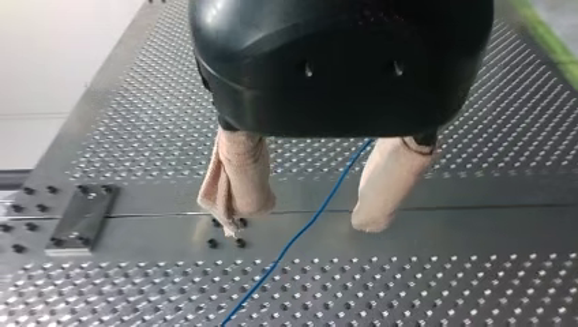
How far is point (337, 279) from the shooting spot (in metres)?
0.408

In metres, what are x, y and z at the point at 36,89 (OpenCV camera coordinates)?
(-1.081, -0.366, 1.743)

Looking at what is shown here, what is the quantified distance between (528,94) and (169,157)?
1.769 feet

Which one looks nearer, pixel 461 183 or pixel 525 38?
pixel 461 183

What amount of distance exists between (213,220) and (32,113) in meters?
1.761

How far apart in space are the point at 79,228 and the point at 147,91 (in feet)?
0.958

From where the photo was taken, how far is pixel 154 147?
22.55 inches

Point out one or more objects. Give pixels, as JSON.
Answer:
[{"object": "blue cable", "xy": [300, 232]}]

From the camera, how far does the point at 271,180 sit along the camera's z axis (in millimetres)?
515

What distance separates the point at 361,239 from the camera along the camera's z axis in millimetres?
444

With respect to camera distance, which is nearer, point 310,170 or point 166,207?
point 166,207

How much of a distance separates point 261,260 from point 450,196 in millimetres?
233

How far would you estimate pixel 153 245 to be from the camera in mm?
448

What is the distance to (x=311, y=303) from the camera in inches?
15.40

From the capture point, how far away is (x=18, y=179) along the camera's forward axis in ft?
1.917

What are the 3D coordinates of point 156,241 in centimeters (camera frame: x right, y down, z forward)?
(-15.0, 7.1, 45.2)

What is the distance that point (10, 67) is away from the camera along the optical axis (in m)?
1.679

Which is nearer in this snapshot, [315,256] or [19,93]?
[315,256]
